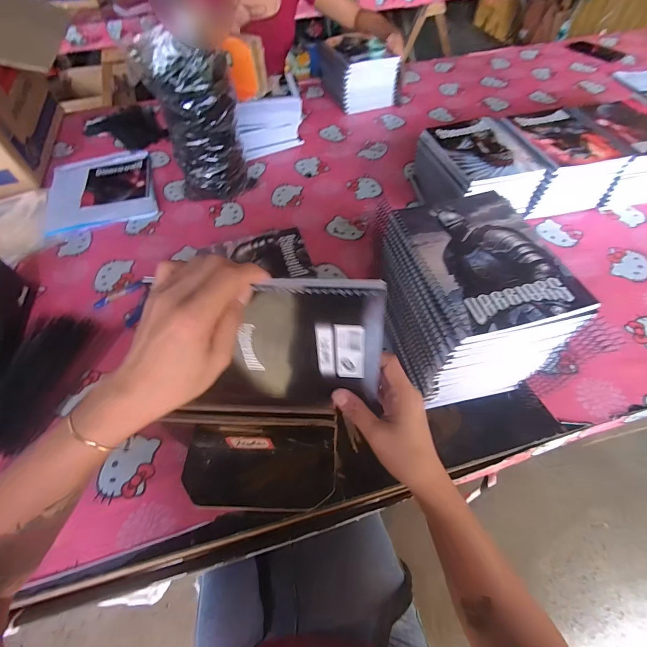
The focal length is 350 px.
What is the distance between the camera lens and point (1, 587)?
0.267m

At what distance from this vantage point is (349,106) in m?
1.017

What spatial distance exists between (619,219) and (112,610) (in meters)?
1.744

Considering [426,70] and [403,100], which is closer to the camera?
[403,100]

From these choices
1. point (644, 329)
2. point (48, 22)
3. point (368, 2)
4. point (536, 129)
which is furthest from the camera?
point (368, 2)

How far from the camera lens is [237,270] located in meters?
0.253

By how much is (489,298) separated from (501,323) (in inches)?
1.28

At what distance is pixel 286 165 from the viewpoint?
2.904ft

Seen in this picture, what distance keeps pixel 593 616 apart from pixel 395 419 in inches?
54.35

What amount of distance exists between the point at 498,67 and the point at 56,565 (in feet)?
5.532

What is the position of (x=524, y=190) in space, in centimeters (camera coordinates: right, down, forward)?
(38.7, -25.5, 66.9)

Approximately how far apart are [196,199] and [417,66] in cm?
98.2

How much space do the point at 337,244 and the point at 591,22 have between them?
215.2cm

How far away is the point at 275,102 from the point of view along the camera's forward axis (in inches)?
33.37

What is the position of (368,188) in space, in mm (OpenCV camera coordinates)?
(105, -319, 820)

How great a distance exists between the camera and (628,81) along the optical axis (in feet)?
3.636

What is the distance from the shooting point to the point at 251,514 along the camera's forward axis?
0.442 meters

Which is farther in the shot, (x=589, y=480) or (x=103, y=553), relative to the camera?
(x=589, y=480)

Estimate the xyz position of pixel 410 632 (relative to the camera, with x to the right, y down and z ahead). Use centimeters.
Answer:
(12.7, 45.1, 50.8)

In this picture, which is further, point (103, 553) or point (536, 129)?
point (536, 129)

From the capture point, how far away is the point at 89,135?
100.2cm

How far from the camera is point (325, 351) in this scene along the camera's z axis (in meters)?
0.321

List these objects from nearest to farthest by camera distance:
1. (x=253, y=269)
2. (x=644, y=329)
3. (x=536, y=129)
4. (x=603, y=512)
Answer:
(x=253, y=269) < (x=644, y=329) < (x=536, y=129) < (x=603, y=512)
